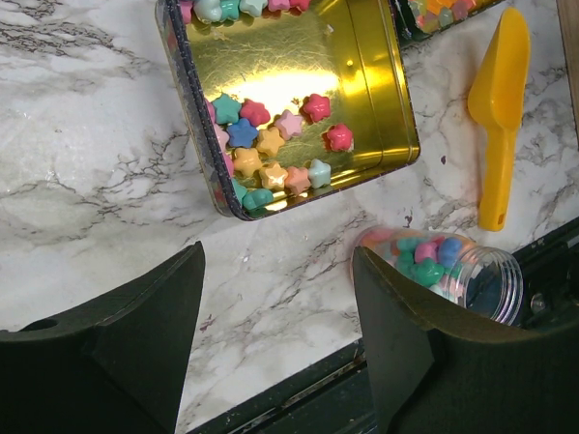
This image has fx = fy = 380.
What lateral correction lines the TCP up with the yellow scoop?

21.3cm right

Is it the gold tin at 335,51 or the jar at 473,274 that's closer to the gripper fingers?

The jar

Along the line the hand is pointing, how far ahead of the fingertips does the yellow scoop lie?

25.2cm

